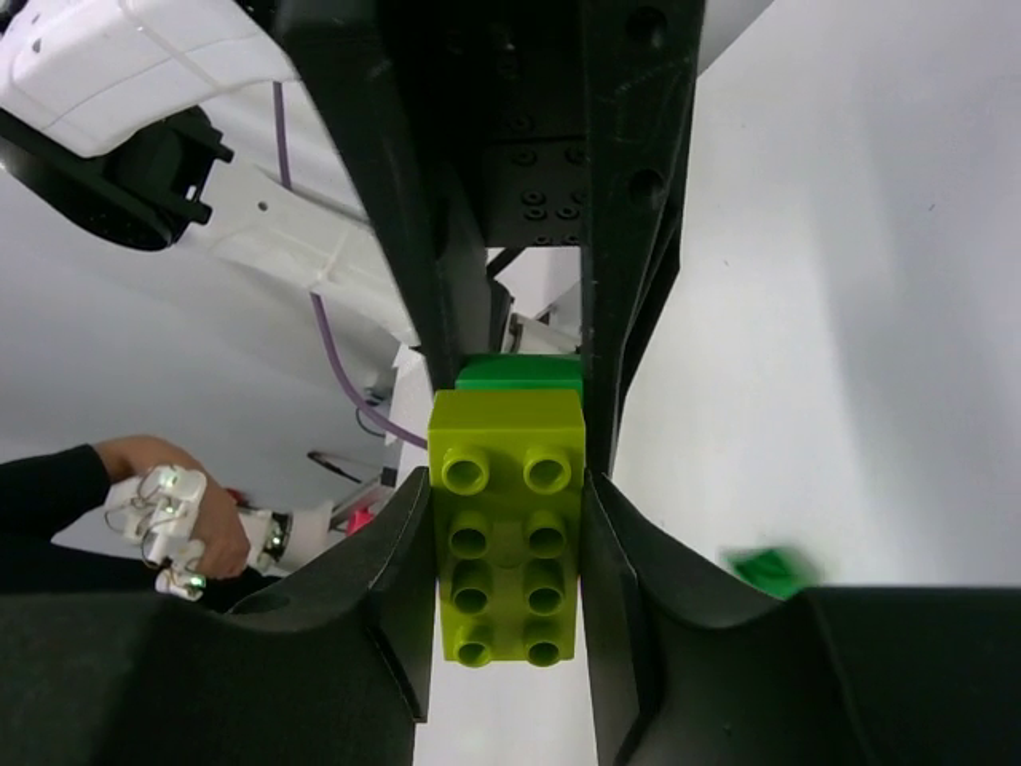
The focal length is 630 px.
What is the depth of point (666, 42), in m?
0.11
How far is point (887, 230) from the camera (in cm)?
36.5
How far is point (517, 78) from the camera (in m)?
0.15
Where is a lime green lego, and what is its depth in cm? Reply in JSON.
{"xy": [504, 447], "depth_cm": 12.5}
